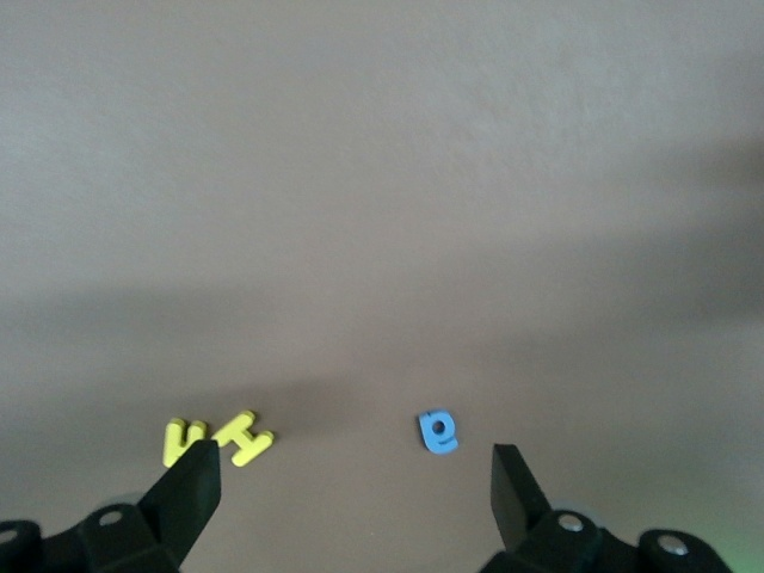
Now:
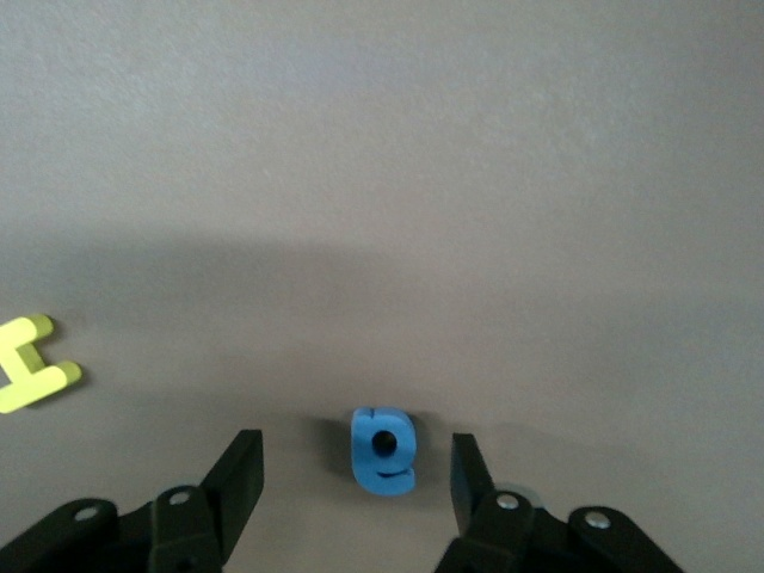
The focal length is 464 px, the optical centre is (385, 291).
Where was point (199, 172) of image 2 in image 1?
[318, 319]
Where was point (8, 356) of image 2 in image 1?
[238, 435]
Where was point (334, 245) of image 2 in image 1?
[392, 337]
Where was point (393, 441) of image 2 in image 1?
[443, 425]
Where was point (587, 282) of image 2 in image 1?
[518, 322]
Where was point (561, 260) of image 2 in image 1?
[503, 315]
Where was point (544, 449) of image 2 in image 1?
[518, 407]
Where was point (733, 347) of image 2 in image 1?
[594, 334]
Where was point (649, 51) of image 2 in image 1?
[519, 213]
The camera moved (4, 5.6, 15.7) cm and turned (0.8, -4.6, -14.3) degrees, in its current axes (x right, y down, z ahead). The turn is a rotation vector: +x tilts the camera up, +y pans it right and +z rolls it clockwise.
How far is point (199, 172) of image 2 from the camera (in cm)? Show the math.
In image 1: (318, 319)
Lens distortion: small
With the camera's turn undone = (318, 319) rotated by (-0.8, 4.6, 14.3) degrees = (350, 312)
Disparity in x = 350 − 199 = 151 px
Pixels from centre = 350 − 385 = -35 px
Depth = (focal length × move right − pixels from centre × move ahead) / disparity = (464 × 4 − (-35) × 15.7) / 151 = (1856 − (-549.5)) / 151 = 2405.5 / 151 = 15.9 cm
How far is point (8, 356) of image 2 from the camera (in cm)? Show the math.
In image 1: (238, 435)
Lens distortion: small
With the camera's turn undone = (238, 435) rotated by (-0.8, 4.6, 14.3) degrees = (246, 403)
Disparity in x = 246 − 8 = 238 px
Pixels from centre = 246 − 385 = -139 px
Depth = (focal length × move right − pixels from centre × move ahead) / disparity = (464 × 4 − (-139) × 15.7) / 238 = (1856 − (-2182.3)) / 238 = 4038.3 / 238 = 17.0 cm
